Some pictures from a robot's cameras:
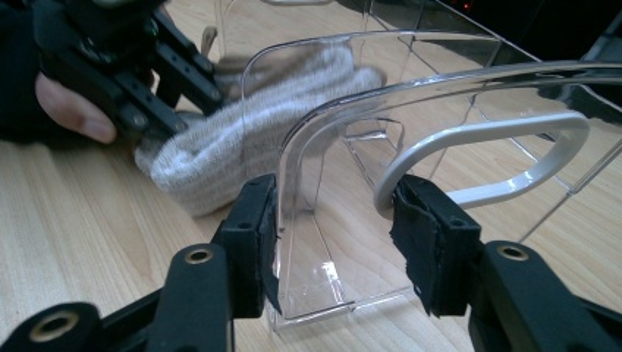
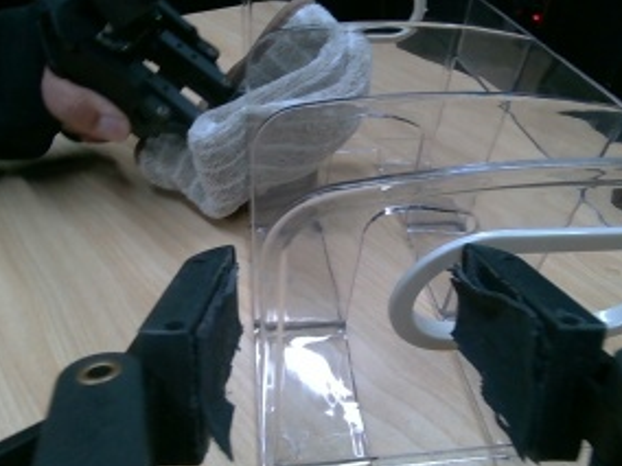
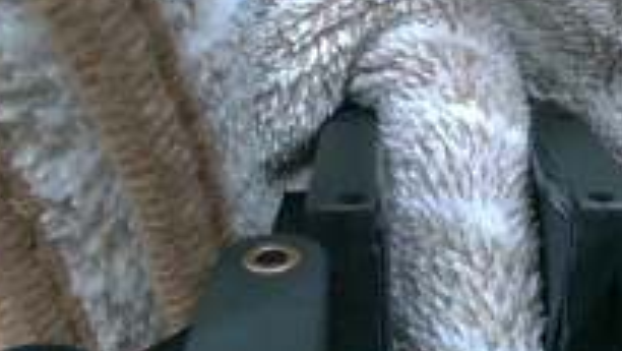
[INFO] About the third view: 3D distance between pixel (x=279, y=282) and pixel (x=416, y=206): 2.7 centimetres.
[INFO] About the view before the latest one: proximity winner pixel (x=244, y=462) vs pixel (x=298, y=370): Pixel (x=244, y=462).
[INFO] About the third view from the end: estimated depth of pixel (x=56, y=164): 24.6 centimetres.
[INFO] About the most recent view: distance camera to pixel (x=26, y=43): 9.3 centimetres.
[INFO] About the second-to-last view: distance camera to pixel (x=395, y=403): 21.9 centimetres.
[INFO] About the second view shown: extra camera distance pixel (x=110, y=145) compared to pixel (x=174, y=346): 29.9 centimetres.
